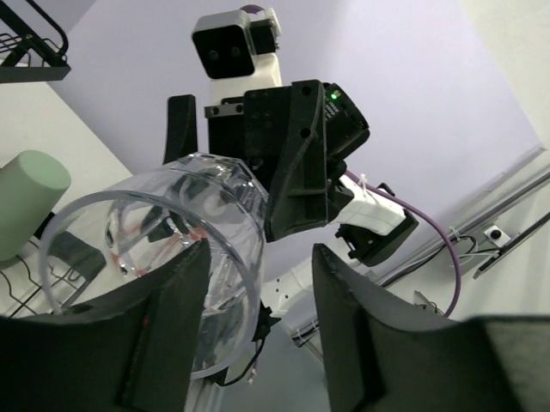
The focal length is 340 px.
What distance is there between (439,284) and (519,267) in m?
0.271

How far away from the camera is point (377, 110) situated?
33.87 inches

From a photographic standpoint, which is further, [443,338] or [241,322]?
[241,322]

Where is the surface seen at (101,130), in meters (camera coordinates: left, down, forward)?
(0.456, -0.205, 0.886)

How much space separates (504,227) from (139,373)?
111.2 centimetres

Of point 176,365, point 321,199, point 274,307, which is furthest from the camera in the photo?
point 274,307

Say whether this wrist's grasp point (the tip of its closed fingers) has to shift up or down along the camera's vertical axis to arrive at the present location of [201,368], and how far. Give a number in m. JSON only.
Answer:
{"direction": "down", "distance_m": 0.044}

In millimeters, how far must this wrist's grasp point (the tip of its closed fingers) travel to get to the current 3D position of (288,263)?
831

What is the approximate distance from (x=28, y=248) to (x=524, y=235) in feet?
3.192

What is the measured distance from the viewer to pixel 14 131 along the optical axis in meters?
0.619

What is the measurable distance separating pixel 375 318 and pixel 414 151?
90.7 cm

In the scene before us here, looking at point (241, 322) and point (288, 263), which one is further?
point (288, 263)

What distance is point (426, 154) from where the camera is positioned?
0.888m

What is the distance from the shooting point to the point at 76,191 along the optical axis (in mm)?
652

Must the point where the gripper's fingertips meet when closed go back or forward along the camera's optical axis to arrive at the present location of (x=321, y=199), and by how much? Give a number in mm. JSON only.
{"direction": "forward", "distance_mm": 87}

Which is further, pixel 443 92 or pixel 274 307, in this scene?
pixel 443 92

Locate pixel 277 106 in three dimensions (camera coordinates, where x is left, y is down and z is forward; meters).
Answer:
(-0.003, -0.075, 0.249)

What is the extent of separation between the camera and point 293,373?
2.848ft

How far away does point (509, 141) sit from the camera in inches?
34.35

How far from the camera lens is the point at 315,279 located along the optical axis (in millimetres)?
126

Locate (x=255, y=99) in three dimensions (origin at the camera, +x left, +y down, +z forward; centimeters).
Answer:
(1.4, -8.2, 25.3)

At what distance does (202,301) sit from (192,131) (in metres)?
0.156

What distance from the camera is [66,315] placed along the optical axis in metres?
0.069

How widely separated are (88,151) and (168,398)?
2.667 feet

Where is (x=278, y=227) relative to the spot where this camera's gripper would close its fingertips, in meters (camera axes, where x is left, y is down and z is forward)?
(-0.008, -0.007, 0.032)

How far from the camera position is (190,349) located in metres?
0.111

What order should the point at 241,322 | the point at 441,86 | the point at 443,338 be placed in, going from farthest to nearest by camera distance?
the point at 441,86 > the point at 241,322 > the point at 443,338
